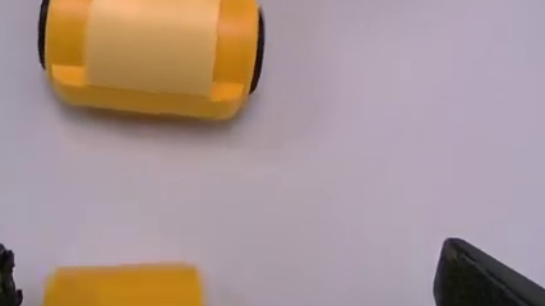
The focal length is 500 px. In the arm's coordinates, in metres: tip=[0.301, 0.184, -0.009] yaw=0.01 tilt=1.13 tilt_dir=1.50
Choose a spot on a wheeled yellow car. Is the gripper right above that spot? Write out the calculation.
Wheeled yellow car: at (151, 19)
Where the gripper would land: (214, 292)
Gap right in the picture ≈ -0.020 m
Gap up in the picture ≈ 0.057 m
Picture right, in the arm's axes = (cos(yaw), sin(yaw)) = (cos(0.01), sin(0.01)) = (1.000, 0.010)
Picture up, in the arm's axes = (-sin(yaw), cos(yaw)) = (-0.010, 1.000)
Move = gap right · picture right + gap up · picture up = -0.020 · (1.000, 0.010) + 0.057 · (-0.010, 1.000) = (-0.021, 0.057) m
Target = tip + move = (0.301, 0.184) + (-0.021, 0.057) = (0.280, 0.241) m
Length of the move = √((-0.021)² + 0.057²) = 0.061 m
Lined up (within 0.02 m)? 0.061 ≥ 0.02, so no
